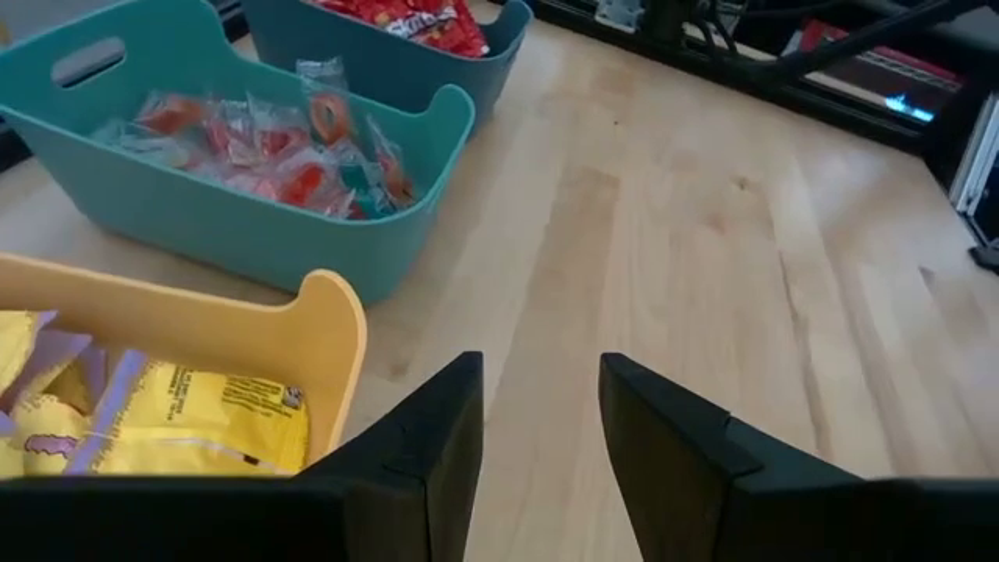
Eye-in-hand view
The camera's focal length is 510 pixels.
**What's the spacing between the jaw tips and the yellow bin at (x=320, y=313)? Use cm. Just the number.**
11.5

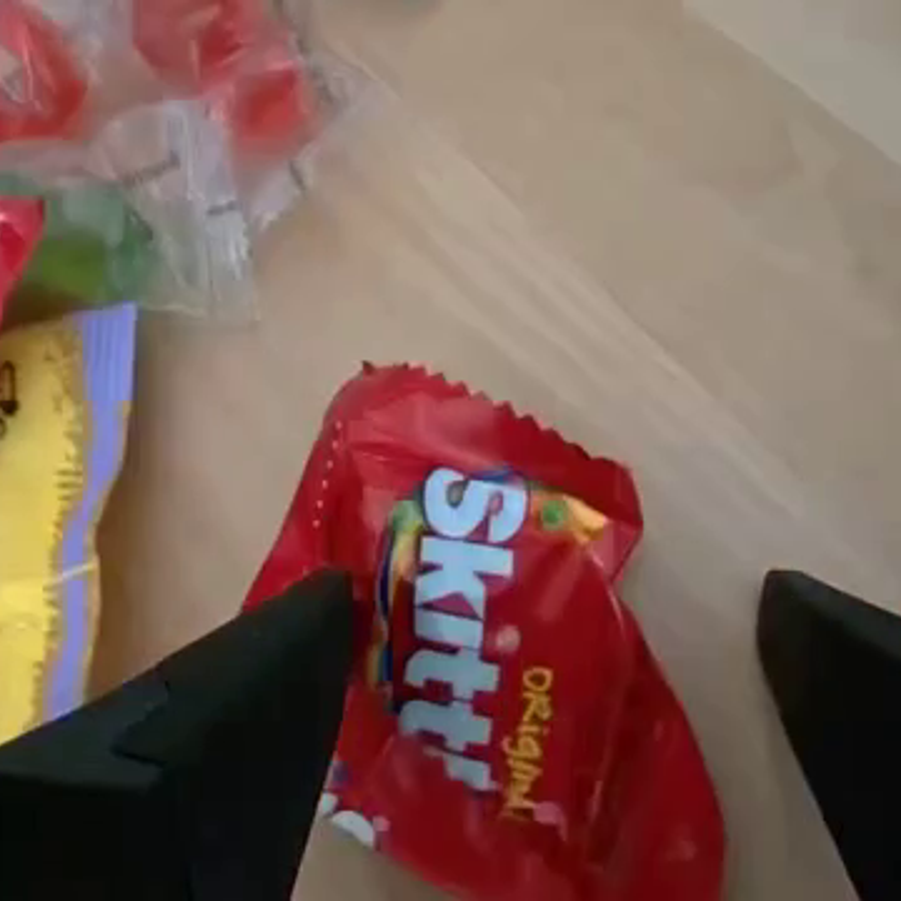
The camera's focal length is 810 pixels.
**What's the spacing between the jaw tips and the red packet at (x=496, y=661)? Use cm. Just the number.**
2.1

